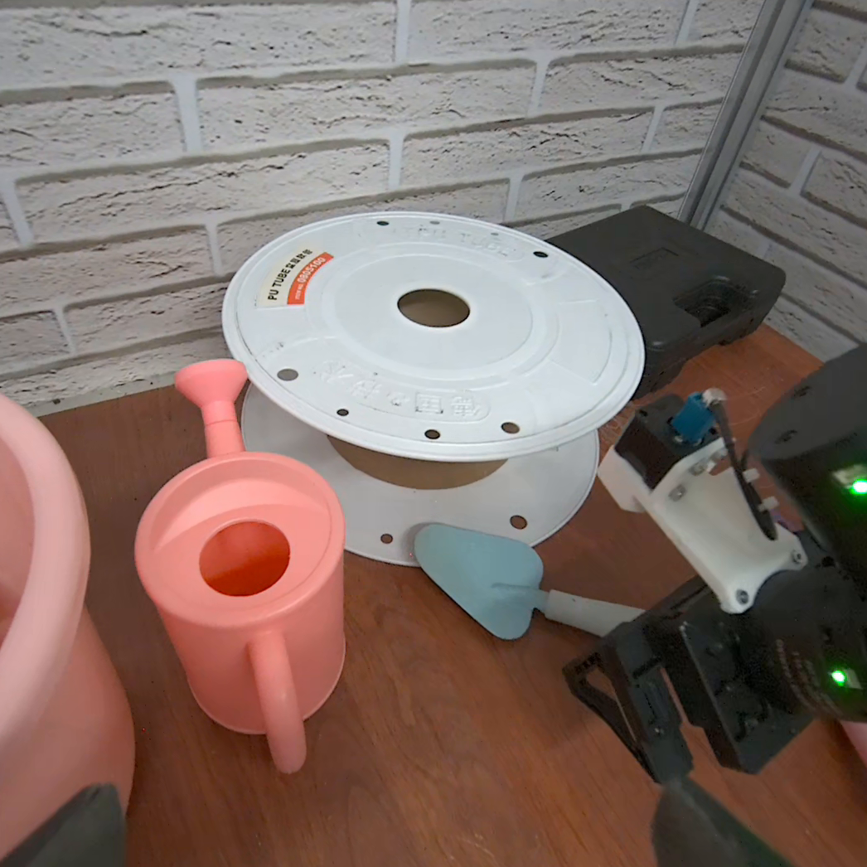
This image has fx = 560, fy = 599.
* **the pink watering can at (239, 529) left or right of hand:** Left
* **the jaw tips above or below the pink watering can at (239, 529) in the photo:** Below
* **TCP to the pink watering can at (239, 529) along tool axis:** 16.4 centimeters
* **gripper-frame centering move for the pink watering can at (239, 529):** 7.1 centimeters to the left, 4.8 centimeters down
